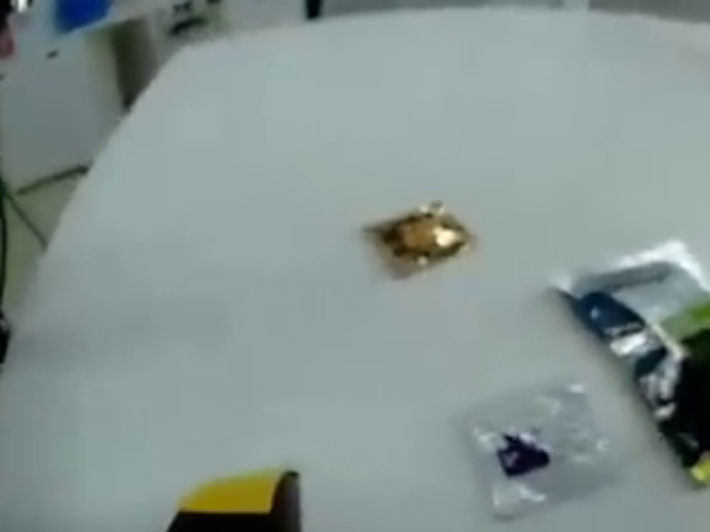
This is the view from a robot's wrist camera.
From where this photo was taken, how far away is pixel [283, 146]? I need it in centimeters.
48.1 cm

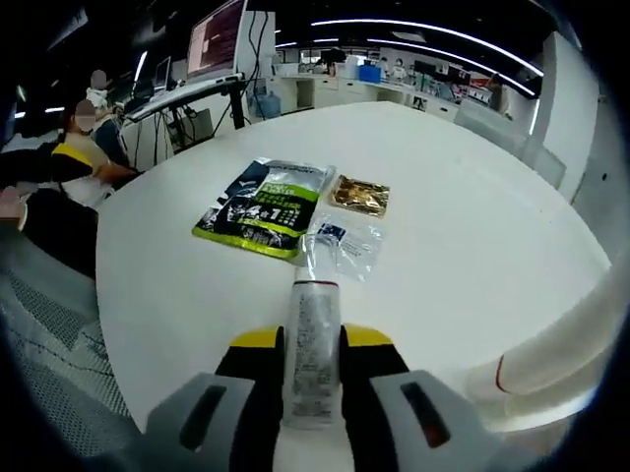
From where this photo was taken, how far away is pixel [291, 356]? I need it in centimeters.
8.7 cm

